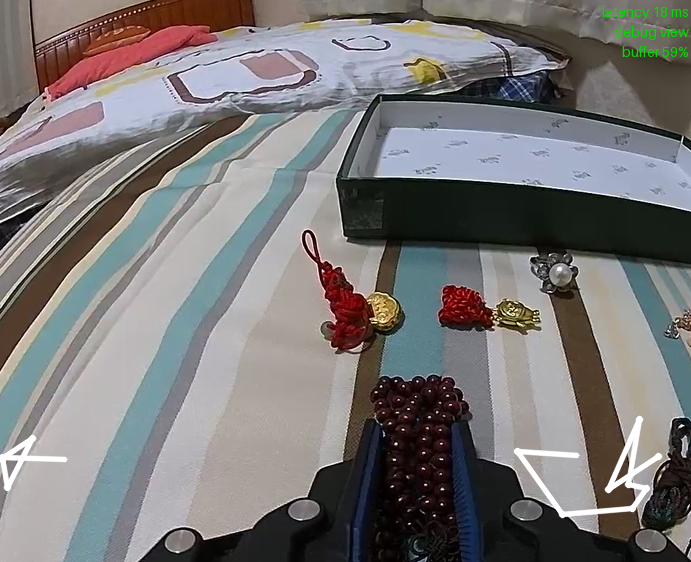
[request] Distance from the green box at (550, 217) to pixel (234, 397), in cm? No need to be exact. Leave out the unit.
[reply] 17
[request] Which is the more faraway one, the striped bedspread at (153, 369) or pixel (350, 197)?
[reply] pixel (350, 197)
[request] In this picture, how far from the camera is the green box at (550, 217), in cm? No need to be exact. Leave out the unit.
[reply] 19
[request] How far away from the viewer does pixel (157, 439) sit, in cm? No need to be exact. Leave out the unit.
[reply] 13
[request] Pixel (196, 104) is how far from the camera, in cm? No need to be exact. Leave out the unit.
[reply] 54
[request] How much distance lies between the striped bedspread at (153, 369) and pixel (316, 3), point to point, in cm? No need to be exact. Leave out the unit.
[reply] 182
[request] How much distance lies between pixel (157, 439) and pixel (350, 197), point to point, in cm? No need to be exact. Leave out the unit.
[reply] 14
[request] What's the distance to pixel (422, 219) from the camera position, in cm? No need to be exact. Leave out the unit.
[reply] 21
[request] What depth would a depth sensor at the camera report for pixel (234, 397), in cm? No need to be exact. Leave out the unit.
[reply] 15
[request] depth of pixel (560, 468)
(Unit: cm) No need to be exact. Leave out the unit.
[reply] 11
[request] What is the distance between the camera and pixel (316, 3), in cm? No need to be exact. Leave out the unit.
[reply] 148
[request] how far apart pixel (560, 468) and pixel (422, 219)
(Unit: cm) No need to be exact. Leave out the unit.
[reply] 14
